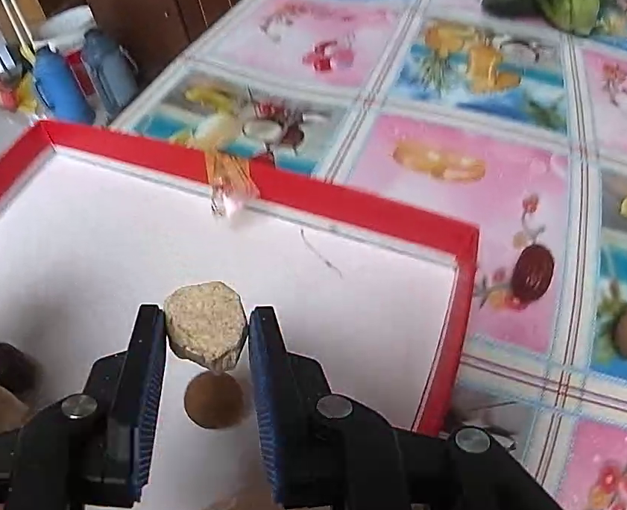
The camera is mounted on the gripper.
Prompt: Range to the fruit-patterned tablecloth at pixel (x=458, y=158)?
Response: 24.3 cm.

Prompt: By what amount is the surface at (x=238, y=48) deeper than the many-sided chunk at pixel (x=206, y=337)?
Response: 21.1 cm.

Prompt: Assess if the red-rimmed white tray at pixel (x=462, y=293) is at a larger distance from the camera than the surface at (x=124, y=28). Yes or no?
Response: No.

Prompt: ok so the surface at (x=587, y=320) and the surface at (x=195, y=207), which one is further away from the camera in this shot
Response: The surface at (x=195, y=207).

